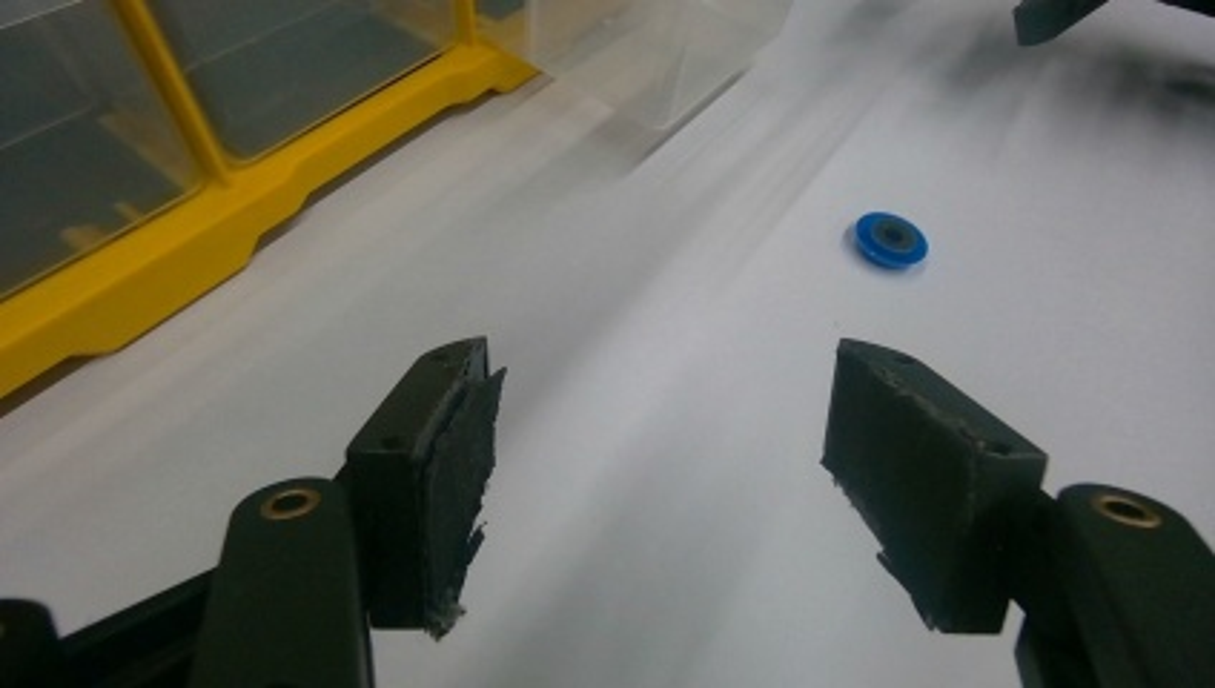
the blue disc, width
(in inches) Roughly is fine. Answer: 1in
